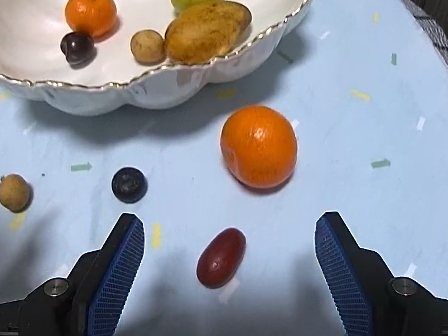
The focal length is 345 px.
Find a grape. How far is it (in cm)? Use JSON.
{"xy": [220, 256], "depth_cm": 15.8}
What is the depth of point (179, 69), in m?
0.165
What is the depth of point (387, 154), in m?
0.204
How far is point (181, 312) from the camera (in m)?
0.152
